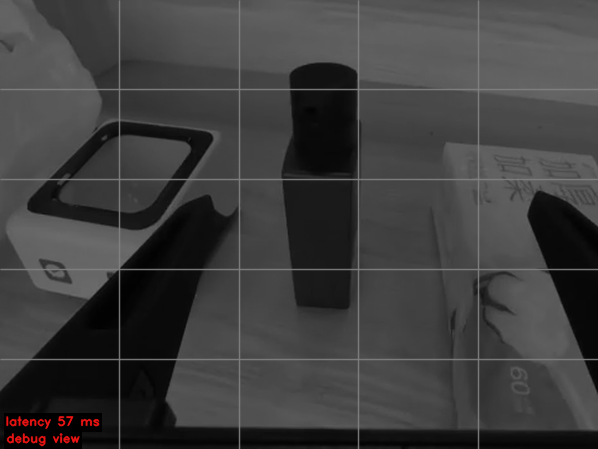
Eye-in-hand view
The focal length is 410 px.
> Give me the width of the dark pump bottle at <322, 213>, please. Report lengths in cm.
3.3 cm
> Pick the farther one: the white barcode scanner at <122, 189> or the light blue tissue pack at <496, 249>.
the white barcode scanner
